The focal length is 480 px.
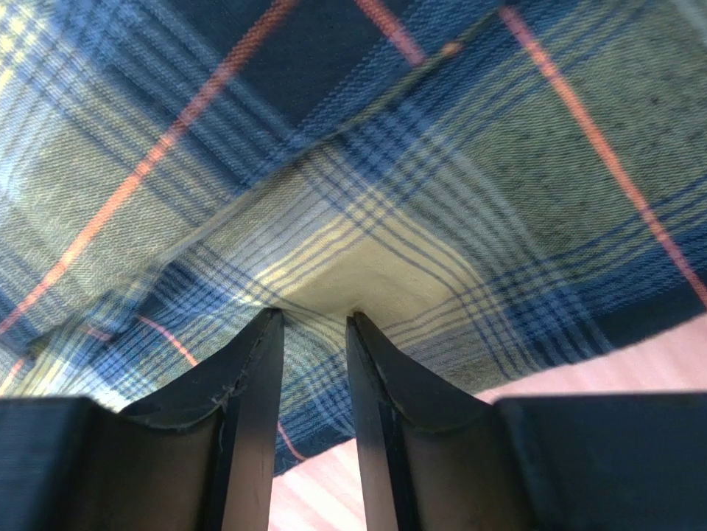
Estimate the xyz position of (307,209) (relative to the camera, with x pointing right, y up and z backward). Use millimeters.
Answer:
(-13, 15, -132)

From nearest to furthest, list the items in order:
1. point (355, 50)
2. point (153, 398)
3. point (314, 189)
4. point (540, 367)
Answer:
point (153, 398) < point (355, 50) < point (314, 189) < point (540, 367)

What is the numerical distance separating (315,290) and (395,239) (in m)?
0.030

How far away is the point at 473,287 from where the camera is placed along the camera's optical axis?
0.452ft

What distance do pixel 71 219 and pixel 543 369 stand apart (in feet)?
0.488

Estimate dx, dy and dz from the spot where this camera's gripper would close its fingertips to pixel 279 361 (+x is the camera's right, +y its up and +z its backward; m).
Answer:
(-0.009, -0.009, 0.022)

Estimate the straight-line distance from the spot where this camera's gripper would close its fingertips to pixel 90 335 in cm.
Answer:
7.9

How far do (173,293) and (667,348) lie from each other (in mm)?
148

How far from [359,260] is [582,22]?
0.252 ft

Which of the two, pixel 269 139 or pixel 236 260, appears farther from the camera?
pixel 236 260

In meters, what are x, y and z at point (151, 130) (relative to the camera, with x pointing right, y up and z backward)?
(-0.053, 0.035, -0.120)

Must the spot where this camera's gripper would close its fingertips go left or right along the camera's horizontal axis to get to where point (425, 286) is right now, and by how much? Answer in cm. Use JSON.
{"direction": "right", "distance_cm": 3.2}

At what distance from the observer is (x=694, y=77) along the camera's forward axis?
4.09 inches

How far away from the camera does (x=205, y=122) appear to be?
0.386ft

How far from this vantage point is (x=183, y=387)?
8.2 cm

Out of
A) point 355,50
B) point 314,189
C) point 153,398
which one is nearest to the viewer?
point 153,398

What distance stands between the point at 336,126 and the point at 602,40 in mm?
60

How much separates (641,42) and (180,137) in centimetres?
10.7

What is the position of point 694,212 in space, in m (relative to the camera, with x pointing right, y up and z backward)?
(0.081, 0.013, -0.117)

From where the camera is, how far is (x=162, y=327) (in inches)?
6.08

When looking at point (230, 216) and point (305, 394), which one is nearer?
point (230, 216)

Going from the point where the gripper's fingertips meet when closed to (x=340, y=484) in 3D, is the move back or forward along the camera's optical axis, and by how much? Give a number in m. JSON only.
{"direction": "forward", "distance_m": 0.045}

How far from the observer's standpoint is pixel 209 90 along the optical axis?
11.4cm

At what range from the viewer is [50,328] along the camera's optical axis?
0.153m

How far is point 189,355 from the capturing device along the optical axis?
0.517ft

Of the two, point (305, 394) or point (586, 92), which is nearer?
point (586, 92)

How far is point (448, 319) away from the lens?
14.5cm
